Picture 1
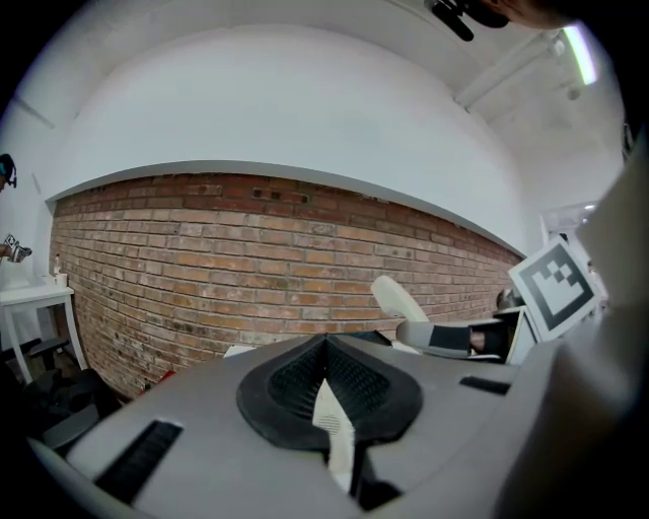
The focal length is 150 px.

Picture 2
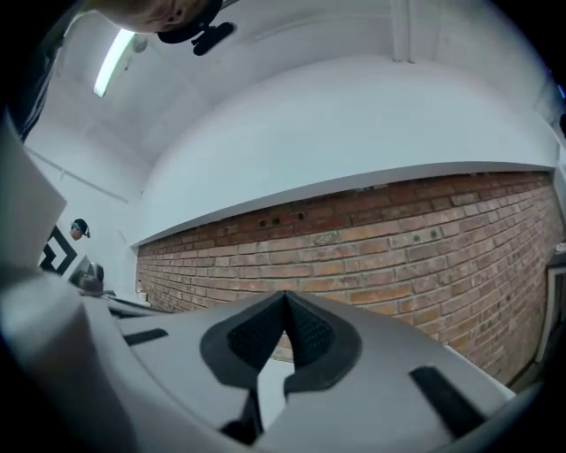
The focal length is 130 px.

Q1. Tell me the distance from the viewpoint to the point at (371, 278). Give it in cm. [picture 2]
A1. 42.3

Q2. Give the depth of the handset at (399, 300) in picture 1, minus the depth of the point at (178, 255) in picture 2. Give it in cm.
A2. -71.6

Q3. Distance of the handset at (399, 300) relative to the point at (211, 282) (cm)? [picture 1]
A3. 65.2

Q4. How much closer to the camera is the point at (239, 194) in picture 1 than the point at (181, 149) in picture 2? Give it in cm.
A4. 67.1

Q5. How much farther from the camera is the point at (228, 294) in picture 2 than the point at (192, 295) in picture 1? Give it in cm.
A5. 11.5

